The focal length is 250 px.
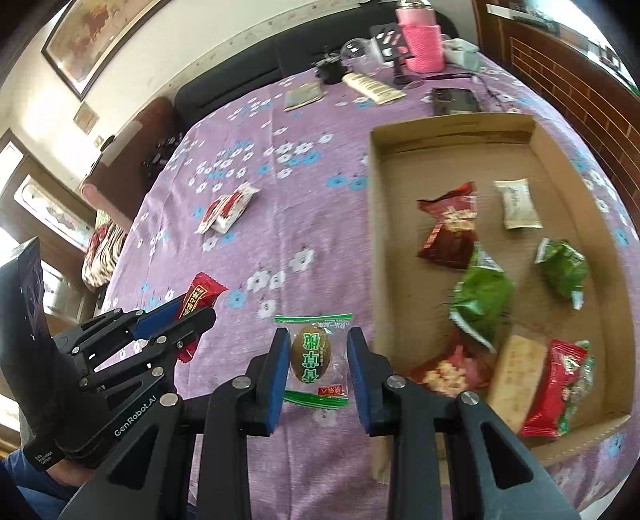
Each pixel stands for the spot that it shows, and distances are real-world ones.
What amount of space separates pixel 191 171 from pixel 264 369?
19.99 inches

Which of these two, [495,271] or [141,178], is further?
[141,178]

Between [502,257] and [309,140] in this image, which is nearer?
[502,257]

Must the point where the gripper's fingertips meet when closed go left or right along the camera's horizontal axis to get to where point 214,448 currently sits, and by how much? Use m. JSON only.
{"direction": "left", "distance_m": 0.028}

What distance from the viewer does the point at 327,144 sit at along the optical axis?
12.27 inches

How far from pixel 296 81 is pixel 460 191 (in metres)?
0.56

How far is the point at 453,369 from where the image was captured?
118mm

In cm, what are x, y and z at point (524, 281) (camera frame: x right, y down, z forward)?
(15.9, 0.8, 14.1)

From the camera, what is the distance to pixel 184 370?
9.04 inches

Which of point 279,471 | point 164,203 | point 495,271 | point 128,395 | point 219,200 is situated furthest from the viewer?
point 164,203

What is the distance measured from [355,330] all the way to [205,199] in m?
0.36

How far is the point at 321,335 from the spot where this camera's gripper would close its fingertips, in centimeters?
1.3

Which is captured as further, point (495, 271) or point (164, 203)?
point (164, 203)

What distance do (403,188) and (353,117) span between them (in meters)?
0.19

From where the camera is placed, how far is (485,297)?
0.13m

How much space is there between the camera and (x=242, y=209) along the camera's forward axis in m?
0.30

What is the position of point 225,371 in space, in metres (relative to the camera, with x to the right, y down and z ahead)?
(-0.092, 0.098, 0.213)

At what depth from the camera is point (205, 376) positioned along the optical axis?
217 mm

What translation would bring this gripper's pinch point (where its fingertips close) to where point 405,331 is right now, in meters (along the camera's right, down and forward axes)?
(0.062, 0.008, 0.040)

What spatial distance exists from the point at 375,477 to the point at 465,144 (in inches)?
12.32

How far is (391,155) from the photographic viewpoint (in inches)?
9.66

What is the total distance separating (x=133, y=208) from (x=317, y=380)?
1585 millimetres

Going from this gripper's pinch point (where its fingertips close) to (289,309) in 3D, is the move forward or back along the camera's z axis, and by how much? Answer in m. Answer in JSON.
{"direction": "forward", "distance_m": 0.090}

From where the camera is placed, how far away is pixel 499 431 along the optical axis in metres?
0.05

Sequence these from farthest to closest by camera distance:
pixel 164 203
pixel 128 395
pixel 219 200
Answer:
pixel 164 203
pixel 219 200
pixel 128 395

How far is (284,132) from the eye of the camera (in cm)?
36.9

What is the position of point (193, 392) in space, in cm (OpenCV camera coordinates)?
(-13.3, 12.9, 21.2)
